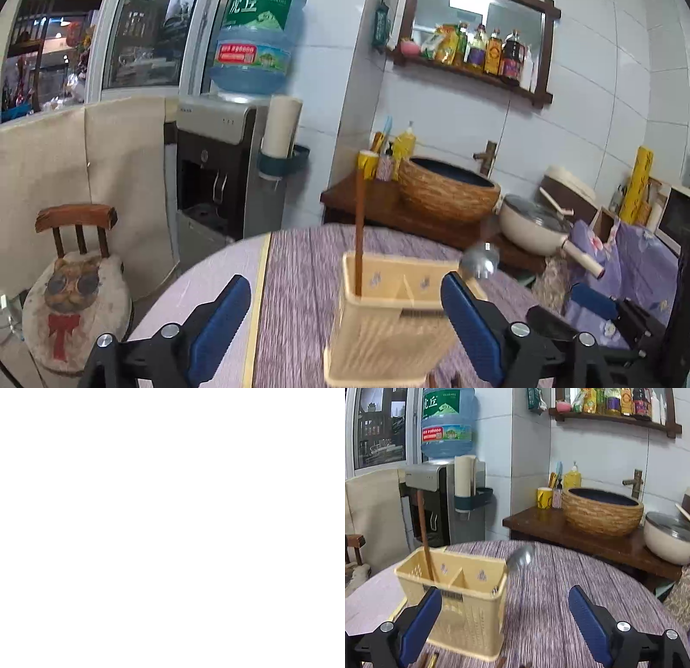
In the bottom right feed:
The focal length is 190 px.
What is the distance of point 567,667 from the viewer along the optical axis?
0.753 feet

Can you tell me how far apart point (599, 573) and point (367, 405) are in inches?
49.60

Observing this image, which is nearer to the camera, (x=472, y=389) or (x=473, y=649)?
(x=473, y=649)

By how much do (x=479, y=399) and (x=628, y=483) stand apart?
0.838m

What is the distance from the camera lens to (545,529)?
2.452ft

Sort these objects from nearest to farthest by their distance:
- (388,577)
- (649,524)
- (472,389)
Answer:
(388,577)
(649,524)
(472,389)

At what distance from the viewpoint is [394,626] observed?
2.55 inches

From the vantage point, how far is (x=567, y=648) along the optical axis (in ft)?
0.878

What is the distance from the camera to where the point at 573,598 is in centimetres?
11.0

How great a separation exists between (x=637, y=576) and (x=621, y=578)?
22.2 cm

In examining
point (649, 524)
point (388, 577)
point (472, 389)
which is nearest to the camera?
point (388, 577)

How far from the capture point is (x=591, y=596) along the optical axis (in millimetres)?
391

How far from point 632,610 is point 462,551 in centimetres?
48.9

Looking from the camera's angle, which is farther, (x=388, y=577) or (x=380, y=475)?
(x=380, y=475)

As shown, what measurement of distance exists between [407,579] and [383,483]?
838 mm

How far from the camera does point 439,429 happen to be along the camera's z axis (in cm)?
69.0

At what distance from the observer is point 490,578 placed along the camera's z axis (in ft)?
0.822

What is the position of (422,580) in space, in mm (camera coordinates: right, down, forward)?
(-107, 60, 191)

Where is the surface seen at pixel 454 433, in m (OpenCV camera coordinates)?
(-0.266, -0.420, 0.723)

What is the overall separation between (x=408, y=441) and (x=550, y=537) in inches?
35.02

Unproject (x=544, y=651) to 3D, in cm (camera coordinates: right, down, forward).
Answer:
(4.7, 20.0, 26.2)

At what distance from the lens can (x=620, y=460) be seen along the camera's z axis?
0.871 m

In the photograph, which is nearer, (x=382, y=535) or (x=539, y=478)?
(x=382, y=535)
